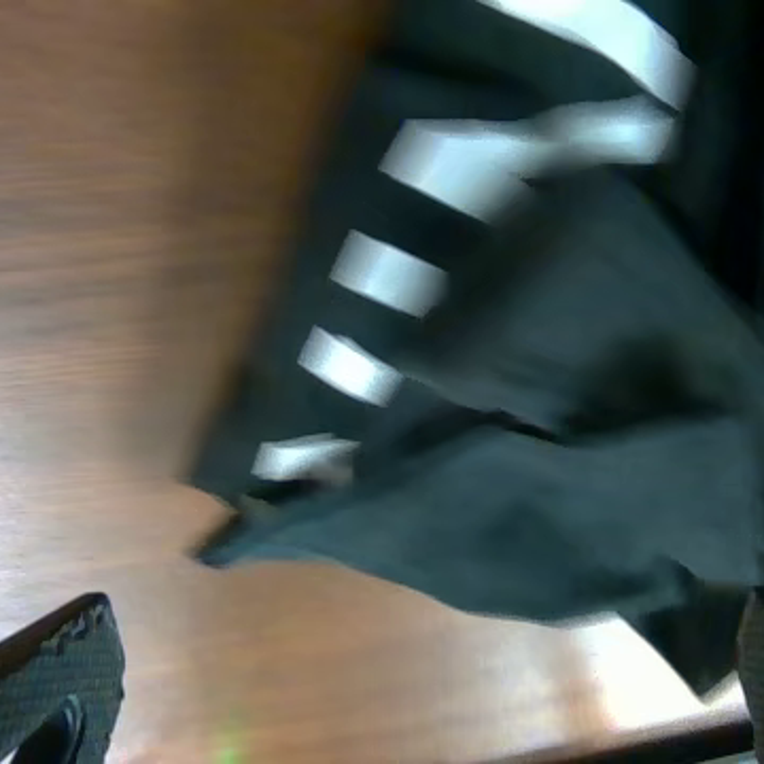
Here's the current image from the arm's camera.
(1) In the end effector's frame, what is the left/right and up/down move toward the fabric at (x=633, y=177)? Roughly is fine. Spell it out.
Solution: seven centimetres to the right; three centimetres up
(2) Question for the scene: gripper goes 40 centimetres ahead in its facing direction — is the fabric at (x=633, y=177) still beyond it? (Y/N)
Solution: N
